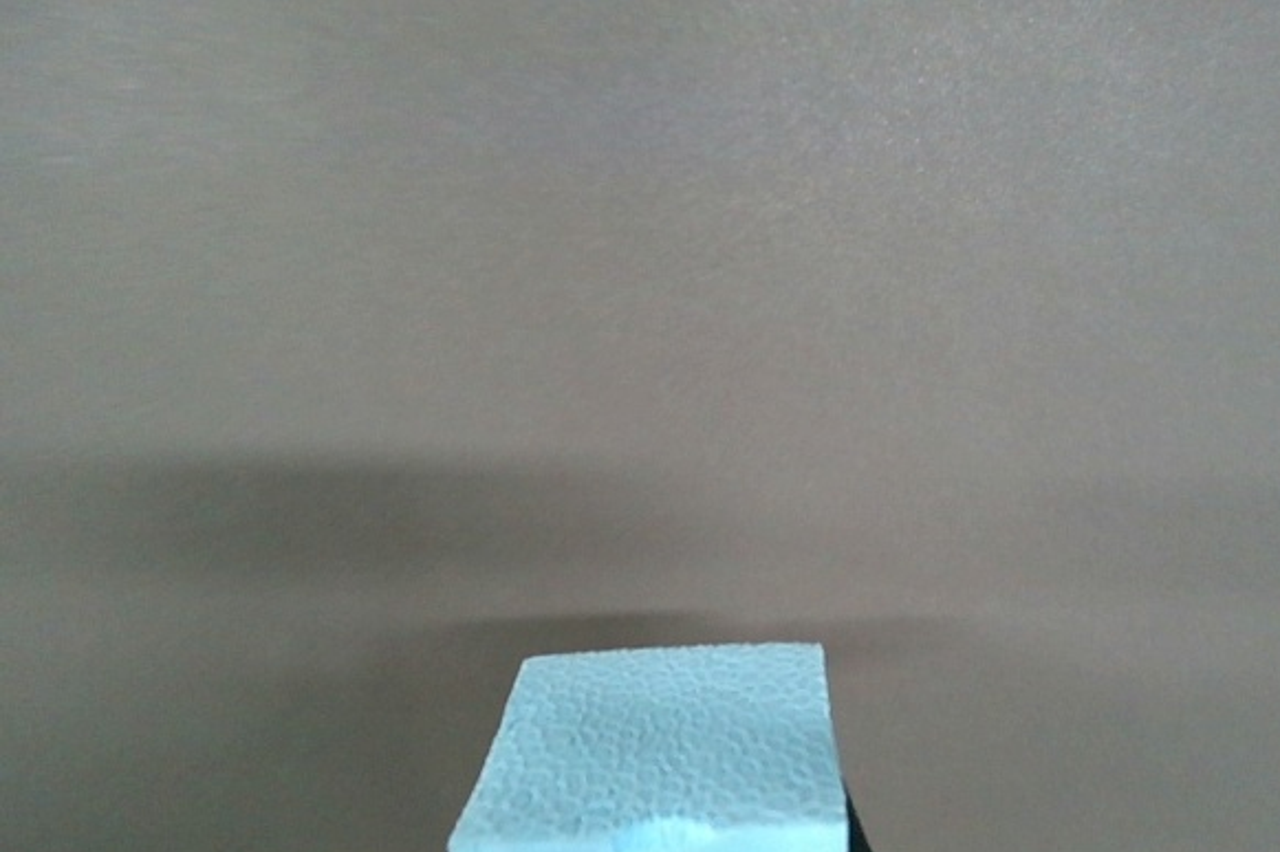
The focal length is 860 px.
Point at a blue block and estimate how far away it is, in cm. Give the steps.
Position in the image: (648, 844)
Endpoints: (450, 849), (847, 849)
Apparent size = 847 − 450 = 397 px
Real size ≈ 5.5 cm
Depth = focal length × real size / apparent size = 860 × 5.5 / 397 = 11.9 cm
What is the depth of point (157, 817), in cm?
23.8
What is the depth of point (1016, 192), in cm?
21.2
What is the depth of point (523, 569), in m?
0.23
